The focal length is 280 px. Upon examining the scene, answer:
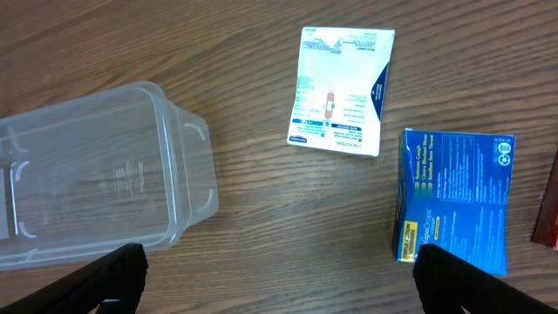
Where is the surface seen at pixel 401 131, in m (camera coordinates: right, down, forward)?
(0.119, -0.023, 0.269)

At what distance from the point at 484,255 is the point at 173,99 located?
337mm

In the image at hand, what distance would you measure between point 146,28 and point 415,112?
32.2 cm

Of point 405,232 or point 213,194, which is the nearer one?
point 405,232

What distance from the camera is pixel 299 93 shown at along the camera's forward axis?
25.3 cm

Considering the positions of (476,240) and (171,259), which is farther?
(171,259)

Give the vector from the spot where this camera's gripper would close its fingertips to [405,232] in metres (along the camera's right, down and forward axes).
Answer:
(0.108, 0.029, 0.139)

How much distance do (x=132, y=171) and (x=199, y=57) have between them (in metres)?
0.157

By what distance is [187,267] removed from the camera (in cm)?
31.5

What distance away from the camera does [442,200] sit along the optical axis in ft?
0.745

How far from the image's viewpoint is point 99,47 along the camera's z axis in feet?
1.179

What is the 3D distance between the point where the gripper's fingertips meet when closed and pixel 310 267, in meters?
0.206

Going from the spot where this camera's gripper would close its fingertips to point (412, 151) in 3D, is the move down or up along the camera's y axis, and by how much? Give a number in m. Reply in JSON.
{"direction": "up", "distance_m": 0.039}

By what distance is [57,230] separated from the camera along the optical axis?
0.360m

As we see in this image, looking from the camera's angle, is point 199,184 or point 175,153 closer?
point 175,153

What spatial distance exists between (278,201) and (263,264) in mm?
68

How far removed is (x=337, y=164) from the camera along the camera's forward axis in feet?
0.924

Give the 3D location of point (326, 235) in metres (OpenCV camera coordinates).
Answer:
(0.050, 0.080, 0.281)

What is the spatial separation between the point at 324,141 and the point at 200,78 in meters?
0.168

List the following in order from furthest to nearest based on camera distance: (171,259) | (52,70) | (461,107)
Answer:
(52,70), (171,259), (461,107)

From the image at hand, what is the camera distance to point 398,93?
271 mm

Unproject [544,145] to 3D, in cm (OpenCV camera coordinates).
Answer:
(23.0, -0.9, 24.1)

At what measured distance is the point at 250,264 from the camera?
0.298m

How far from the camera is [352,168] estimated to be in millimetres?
278

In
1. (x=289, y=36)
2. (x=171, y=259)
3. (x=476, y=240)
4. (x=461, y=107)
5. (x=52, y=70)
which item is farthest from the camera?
(x=52, y=70)

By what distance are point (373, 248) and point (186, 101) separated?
0.834ft

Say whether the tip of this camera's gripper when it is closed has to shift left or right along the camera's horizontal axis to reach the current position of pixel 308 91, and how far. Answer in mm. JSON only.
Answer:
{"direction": "right", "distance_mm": 29}
